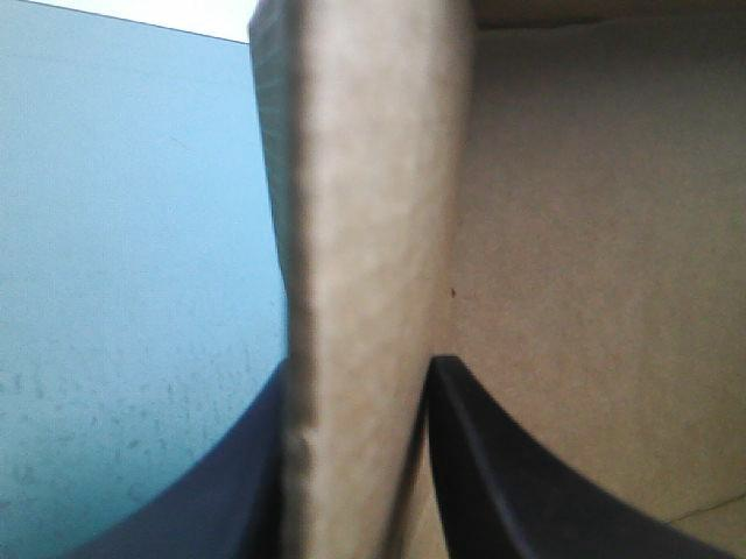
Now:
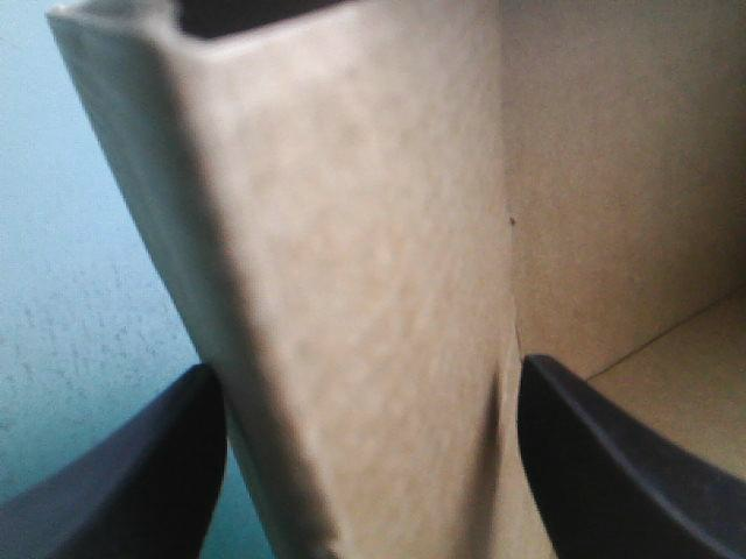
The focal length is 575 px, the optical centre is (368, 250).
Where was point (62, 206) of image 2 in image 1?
[208, 292]
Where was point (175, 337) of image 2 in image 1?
hidden
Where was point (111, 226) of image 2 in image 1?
[246, 313]
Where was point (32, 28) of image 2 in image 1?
[198, 133]
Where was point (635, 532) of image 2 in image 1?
on the gripper
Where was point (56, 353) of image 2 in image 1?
[190, 431]
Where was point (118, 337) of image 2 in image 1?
hidden
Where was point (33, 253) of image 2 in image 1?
[180, 333]
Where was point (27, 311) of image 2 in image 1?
[170, 388]
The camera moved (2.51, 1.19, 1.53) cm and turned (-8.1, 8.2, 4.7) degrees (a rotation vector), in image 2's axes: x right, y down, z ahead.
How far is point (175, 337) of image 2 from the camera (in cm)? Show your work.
Match in image 1: hidden, so can't triangulate
Depth ≈ 35.9 cm
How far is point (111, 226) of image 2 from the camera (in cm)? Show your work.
Match in image 1: (246, 313)
Lens distortion: small
Without the rotation = (246, 313) rotated by (8.1, -8.2, -4.7) degrees = (160, 246)
Parallax in x = 160 - 111 = 49 px
Pixels from centre = 160 - 368 = -208 px
Depth = (focal length · move right - pixels from centre · move ahead) / parallax = (575 · 2.51 - (-208) · 1.53) / 49 = (1443.25 - (-318.24)) / 49 = 1761.49 / 49 = 35.9 cm
